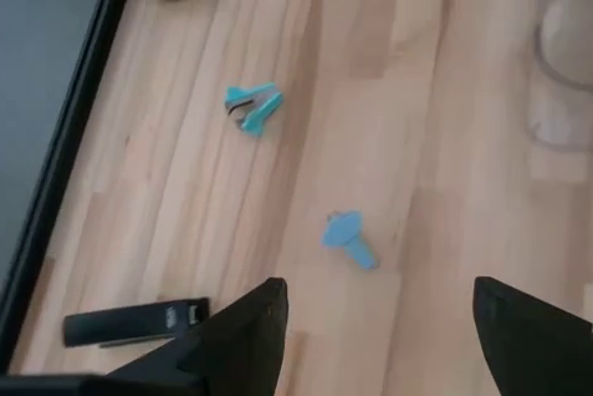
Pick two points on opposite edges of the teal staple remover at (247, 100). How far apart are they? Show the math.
Actual size: about 4.8 cm
Edges: (228, 88), (270, 115)
Apparent size = sqrt((270 - 228)^2 + (115 - 88)^2) = 50 px
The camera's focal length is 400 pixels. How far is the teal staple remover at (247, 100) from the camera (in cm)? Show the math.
Distance from the camera = focal length * actual size / apparent size = 400 * 4.8 / 50 = 38.4 cm
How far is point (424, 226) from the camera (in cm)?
34.4
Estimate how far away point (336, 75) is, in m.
0.398
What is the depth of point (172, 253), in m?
0.398
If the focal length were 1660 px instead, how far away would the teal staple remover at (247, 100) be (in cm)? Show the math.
Distance from the camera = focal length * actual size / apparent size = 1660 * 4.8 / 50 = 159.4 cm
